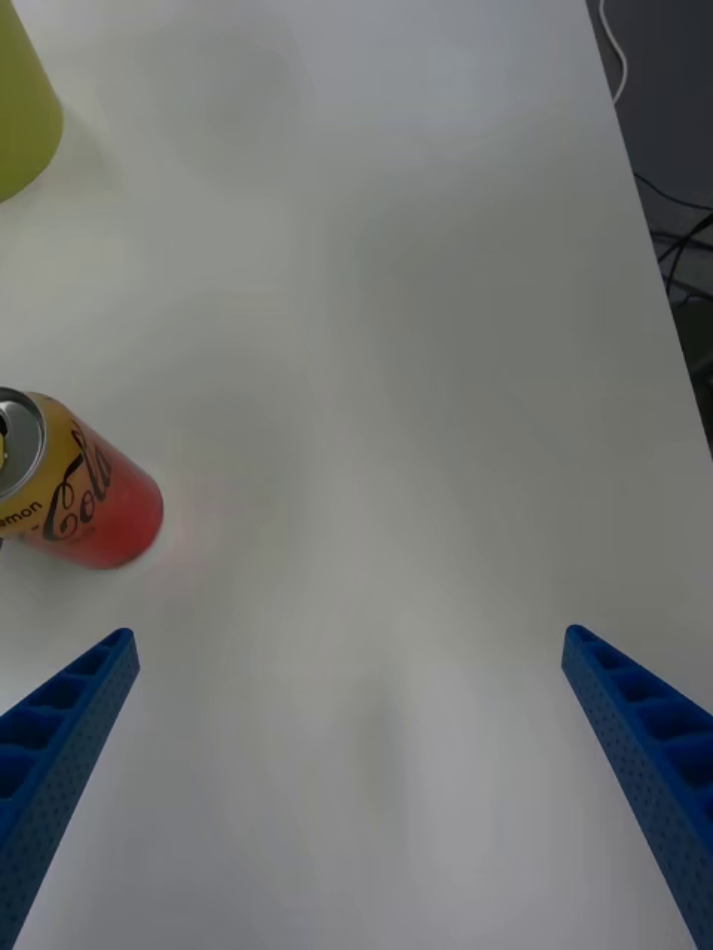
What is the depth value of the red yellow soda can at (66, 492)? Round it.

25 centimeters

